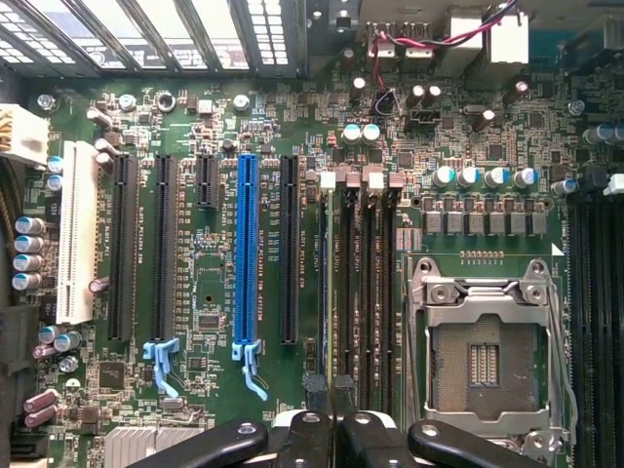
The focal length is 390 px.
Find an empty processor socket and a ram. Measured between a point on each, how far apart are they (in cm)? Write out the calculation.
Empty processor socket: pixel (484, 362), depth: about 18.6 cm
Ram: pixel (330, 283), depth: about 18.2 cm
Offset in the image plane: about 8.5 cm
Depth offset = 18.6 - 18.2 = 0.4 cm
Total distance = sqrt(offset in the image plane^2 + depth offset^2) = sqrt(8.5^2 + 0.4^2) = 8.5 cm
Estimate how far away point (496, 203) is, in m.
0.192
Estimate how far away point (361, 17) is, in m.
0.175
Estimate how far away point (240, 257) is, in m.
0.183
